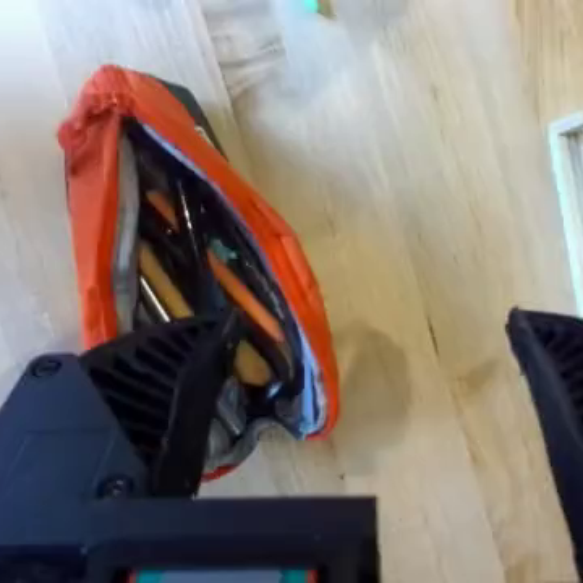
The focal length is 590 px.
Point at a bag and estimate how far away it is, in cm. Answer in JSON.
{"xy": [188, 250], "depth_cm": 33.3}
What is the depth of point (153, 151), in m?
0.309
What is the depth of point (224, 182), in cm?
29.2
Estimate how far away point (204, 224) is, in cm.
33.2
